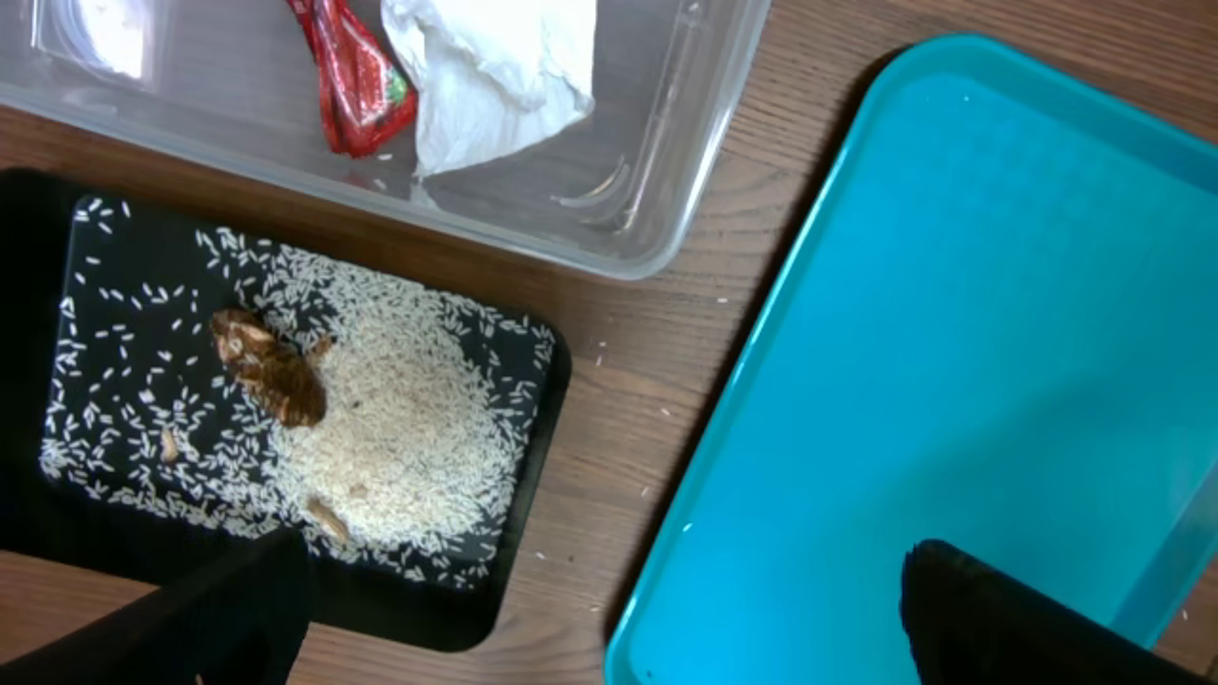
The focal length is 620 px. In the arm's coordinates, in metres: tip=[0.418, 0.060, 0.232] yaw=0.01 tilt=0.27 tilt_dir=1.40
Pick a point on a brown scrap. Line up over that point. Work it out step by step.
Brown scrap: pixel (273, 371)
Where the gripper would land: (587, 323)
Error right in the picture: about -0.155 m
Error up in the picture: about -0.021 m
Picture right, in the arm's axes = (cos(yaw), sin(yaw)) = (cos(0.01), sin(0.01)) = (1.000, 0.010)
Picture up, in the arm's axes = (-sin(yaw), cos(yaw)) = (-0.010, 1.000)
Move = error right * picture right + error up * picture up = -0.155 * (1.000, 0.010) + (-0.021) * (-0.010, 1.000) = (-0.155, -0.023) m
Target = tip + move = (0.418, 0.060) + (-0.155, -0.023) = (0.263, 0.037) m
Length of the move = sqrt((-0.155)^2 + (-0.023)^2) = 0.157 m
Lined up to begin with (within 0.02 m)? 0.157 >= 0.02, so no
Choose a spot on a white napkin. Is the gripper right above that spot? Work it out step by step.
White napkin: pixel (491, 54)
Where the gripper would land: (587, 323)
Error right in the picture: about -0.041 m
Error up in the picture: about 0.122 m
Picture right, in the arm's axes = (cos(yaw), sin(yaw)) = (cos(0.01), sin(0.01)) = (1.000, 0.010)
Picture up, in the arm's axes = (-sin(yaw), cos(yaw)) = (-0.010, 1.000)
Move = error right * picture right + error up * picture up = -0.041 * (1.000, 0.010) + 0.122 * (-0.010, 1.000) = (-0.042, 0.122) m
Target = tip + move = (0.418, 0.060) + (-0.042, 0.122) = (0.376, 0.182) m
Length of the move = sqrt((-0.042)^2 + 0.122^2) = 0.129 m
Lined up (within 0.02 m)? 0.129 >= 0.02, so no
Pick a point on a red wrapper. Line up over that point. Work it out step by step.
Red wrapper: pixel (370, 97)
Where the gripper would land: (587, 323)
Error right in the picture: about -0.098 m
Error up in the picture: about 0.107 m
Picture right, in the arm's axes = (cos(yaw), sin(yaw)) = (cos(0.01), sin(0.01)) = (1.000, 0.010)
Picture up, in the arm's axes = (-sin(yaw), cos(yaw)) = (-0.010, 1.000)
Move = error right * picture right + error up * picture up = -0.098 * (1.000, 0.010) + 0.107 * (-0.010, 1.000) = (-0.099, 0.106) m
Target = tip + move = (0.418, 0.060) + (-0.099, 0.106) = (0.319, 0.166) m
Length of the move = sqrt((-0.099)^2 + 0.106^2) = 0.145 m
Lined up to begin with (within 0.02 m)? 0.145 >= 0.02, so no
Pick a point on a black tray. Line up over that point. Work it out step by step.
Black tray: pixel (78, 531)
Where the gripper would land: (587, 323)
Error right in the picture: about -0.274 m
Error up in the picture: about -0.113 m
Picture right, in the arm's axes = (cos(yaw), sin(yaw)) = (cos(0.01), sin(0.01)) = (1.000, 0.010)
Picture up, in the arm's axes = (-sin(yaw), cos(yaw)) = (-0.010, 1.000)
Move = error right * picture right + error up * picture up = -0.274 * (1.000, 0.010) + (-0.113) * (-0.010, 1.000) = (-0.273, -0.116) m
Target = tip + move = (0.418, 0.060) + (-0.273, -0.116) = (0.145, -0.056) m
Length of the move = sqrt((-0.273)^2 + (-0.116)^2) = 0.297 m
Lined up to begin with (within 0.02 m)? 0.297 >= 0.02, so no
